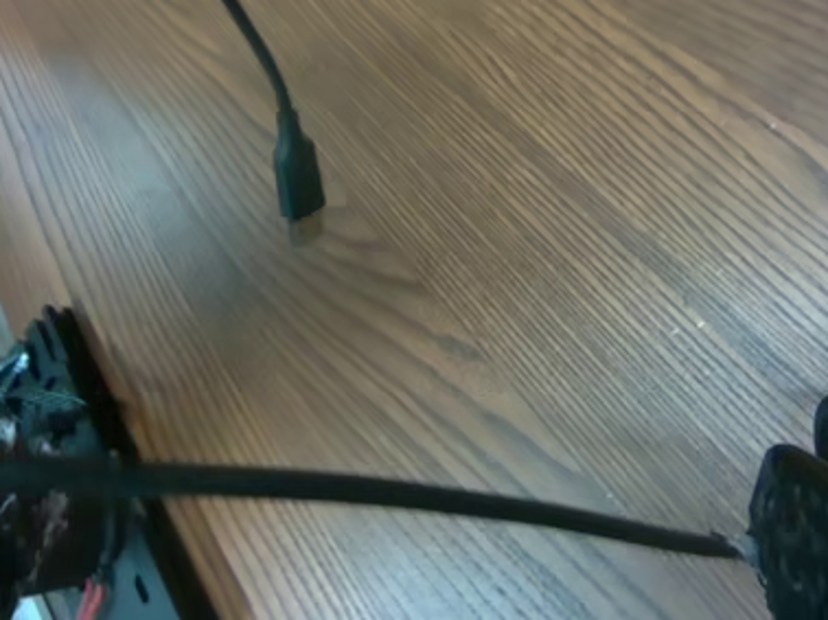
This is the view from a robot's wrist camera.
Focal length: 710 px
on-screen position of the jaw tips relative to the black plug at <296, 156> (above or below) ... below
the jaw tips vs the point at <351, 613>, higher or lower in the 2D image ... higher
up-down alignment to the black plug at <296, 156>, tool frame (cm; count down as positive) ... 6.9
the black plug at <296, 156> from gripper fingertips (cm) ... 34.3
